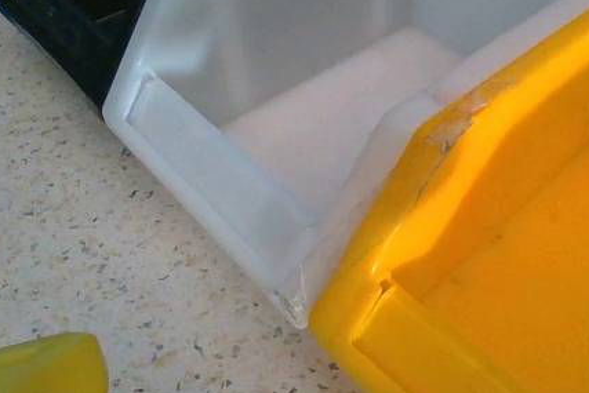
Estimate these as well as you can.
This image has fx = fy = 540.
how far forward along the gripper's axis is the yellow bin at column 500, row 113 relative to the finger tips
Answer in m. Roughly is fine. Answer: 0.07
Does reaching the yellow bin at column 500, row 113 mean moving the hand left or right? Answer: right
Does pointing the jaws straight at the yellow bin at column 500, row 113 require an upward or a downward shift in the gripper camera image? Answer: up
